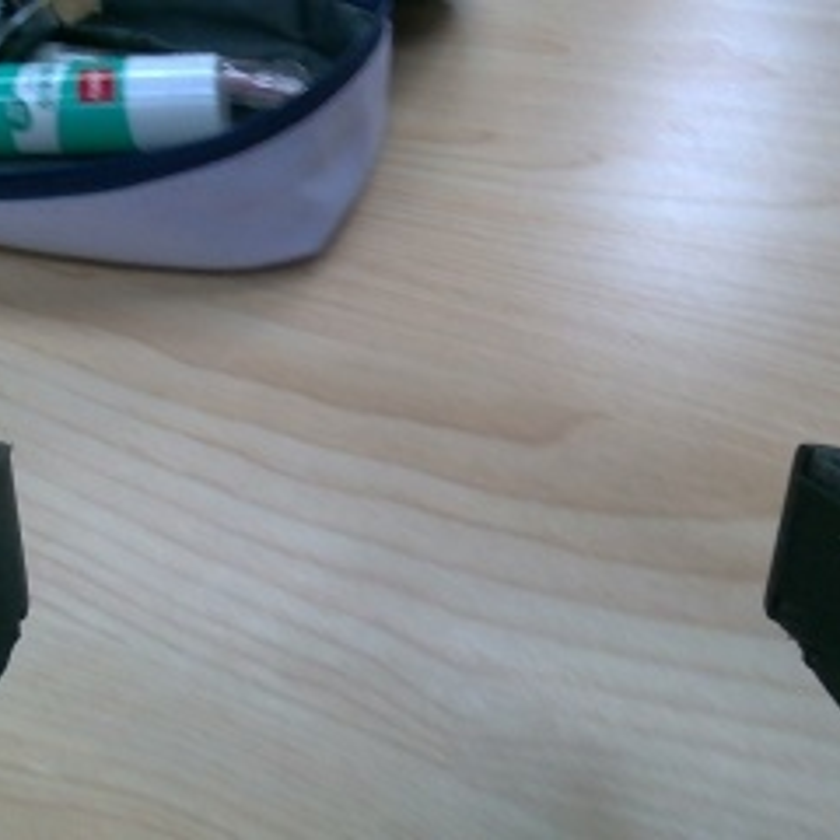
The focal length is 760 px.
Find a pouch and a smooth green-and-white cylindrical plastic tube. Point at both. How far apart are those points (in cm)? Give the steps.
Pouch: pixel (225, 201), depth ~ 18.5 cm
Smooth green-and-white cylindrical plastic tube: pixel (99, 103), depth ~ 20.6 cm
Difference in the image plane ~ 5.0 cm
Depth difference = 20.6 - 18.5 = 2.1 cm
Straight-line distance = sqrt(difference in the image plane**2 + depth difference**2) = sqrt(5.0**2 + 2.1**2) = 5.4 cm
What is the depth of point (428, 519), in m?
0.160
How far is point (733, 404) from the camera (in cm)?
17.3
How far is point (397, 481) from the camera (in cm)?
16.5
